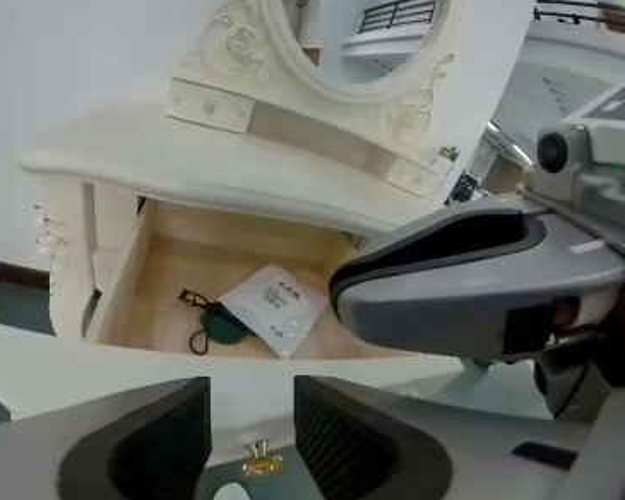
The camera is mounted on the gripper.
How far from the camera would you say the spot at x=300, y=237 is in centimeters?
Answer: 42.6cm
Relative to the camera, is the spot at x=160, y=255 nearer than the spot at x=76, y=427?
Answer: no
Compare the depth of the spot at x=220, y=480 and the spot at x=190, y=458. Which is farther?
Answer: the spot at x=220, y=480
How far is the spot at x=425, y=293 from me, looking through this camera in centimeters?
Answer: 7.9cm
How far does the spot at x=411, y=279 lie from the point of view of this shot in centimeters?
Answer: 8.6cm
